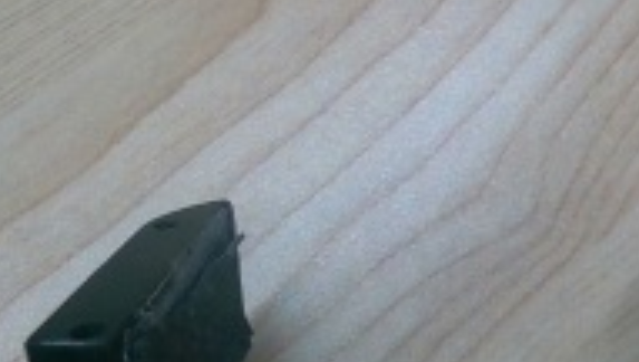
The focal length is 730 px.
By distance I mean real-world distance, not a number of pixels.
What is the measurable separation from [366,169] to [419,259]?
19 mm

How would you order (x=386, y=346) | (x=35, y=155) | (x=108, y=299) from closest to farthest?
(x=108, y=299), (x=386, y=346), (x=35, y=155)

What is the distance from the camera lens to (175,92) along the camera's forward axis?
0.436 feet

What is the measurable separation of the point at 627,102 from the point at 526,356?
1.98 inches

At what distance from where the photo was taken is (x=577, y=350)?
10.2cm

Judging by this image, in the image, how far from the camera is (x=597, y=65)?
0.416ft

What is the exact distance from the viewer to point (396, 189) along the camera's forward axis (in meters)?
0.119

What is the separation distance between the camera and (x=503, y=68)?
0.129 m

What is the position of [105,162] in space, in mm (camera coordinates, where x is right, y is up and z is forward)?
(-35, 3, 127)

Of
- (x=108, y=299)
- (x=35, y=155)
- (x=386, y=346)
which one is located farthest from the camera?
(x=35, y=155)

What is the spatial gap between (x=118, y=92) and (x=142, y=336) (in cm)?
7.3

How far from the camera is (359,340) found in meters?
0.107

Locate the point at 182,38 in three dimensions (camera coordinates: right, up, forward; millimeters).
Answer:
(-24, 25, 138)

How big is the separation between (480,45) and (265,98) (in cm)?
3.9

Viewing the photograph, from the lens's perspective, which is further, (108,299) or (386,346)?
(386,346)

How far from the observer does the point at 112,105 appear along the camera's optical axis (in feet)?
0.435

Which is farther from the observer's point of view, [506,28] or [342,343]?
[506,28]

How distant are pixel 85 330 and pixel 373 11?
87 mm

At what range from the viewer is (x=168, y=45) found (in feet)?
0.452

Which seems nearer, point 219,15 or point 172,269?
point 172,269

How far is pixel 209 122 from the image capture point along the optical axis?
12.9cm

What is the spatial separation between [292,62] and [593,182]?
0.057 metres

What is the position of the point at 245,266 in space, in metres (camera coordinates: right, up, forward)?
(-0.011, -0.013, 0.115)
